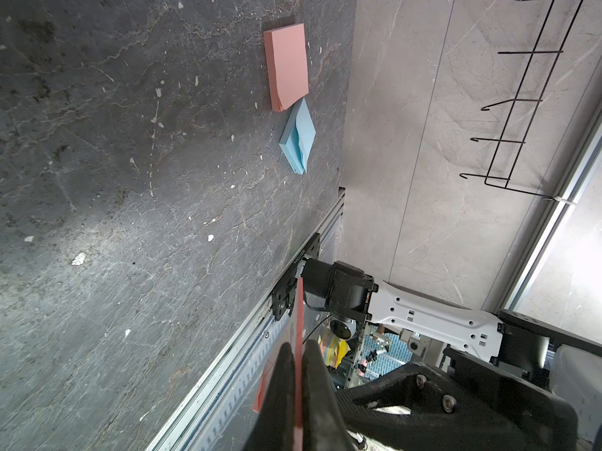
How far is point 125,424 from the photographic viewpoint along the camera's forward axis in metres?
0.211

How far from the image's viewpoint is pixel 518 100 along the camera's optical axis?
0.495m

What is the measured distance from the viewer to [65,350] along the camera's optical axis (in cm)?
15.6

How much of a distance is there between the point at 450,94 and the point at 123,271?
647 mm

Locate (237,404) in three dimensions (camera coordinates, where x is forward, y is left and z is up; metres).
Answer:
(0.390, 0.096, -0.252)

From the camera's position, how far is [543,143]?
50.6 centimetres

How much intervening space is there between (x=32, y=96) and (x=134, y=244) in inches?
3.75

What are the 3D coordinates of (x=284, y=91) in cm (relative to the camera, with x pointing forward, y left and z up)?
(29.7, 2.0, 15.1)

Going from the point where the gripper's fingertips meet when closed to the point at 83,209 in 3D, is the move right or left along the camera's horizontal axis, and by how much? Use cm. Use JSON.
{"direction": "left", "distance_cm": 12.7}

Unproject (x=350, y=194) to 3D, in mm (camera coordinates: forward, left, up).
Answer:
(743, -145, 86)

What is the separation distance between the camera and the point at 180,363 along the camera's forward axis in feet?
0.840

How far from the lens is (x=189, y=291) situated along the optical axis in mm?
243

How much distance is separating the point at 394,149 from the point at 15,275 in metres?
0.668

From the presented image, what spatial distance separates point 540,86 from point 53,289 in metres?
0.735

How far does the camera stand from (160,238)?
20.0 centimetres

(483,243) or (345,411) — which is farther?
(483,243)

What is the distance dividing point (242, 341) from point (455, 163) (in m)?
0.575

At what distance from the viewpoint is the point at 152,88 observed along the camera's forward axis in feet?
0.541

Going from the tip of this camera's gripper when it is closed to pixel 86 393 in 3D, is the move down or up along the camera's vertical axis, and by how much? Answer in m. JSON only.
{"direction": "down", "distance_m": 0.060}

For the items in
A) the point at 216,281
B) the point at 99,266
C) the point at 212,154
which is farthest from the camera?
the point at 216,281

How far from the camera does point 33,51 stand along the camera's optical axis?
0.366 ft

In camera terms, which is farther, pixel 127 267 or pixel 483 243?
pixel 483 243

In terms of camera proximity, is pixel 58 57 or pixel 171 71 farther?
pixel 171 71

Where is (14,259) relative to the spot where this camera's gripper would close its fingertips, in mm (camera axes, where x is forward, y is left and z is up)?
(27, 141, 31)

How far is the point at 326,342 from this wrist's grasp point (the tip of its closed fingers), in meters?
0.854

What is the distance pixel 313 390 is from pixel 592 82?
0.691m

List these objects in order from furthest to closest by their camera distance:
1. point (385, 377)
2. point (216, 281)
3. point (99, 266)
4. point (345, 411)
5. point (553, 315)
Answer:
point (553, 315)
point (216, 281)
point (99, 266)
point (385, 377)
point (345, 411)
